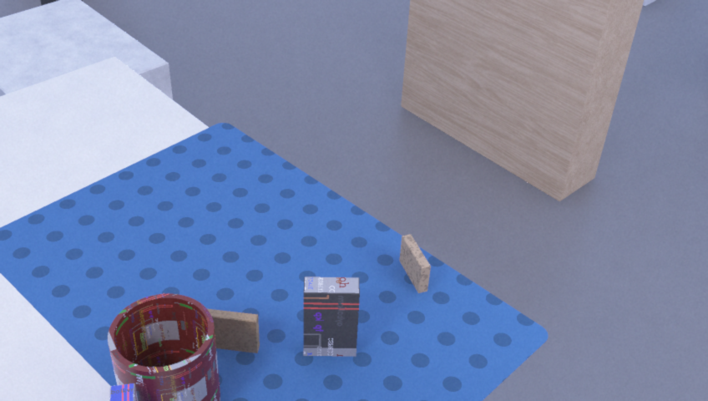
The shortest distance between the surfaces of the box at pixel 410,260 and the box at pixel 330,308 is 9.0 cm.
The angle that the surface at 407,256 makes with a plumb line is 0°.
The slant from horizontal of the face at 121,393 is 0°.
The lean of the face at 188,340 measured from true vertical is 0°.
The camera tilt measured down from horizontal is 39°.
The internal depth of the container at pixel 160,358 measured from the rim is 8.5 cm.
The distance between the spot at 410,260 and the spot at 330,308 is 14.1 cm.
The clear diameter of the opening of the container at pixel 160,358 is 7.5 cm.
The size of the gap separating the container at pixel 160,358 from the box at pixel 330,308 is 8.2 cm.
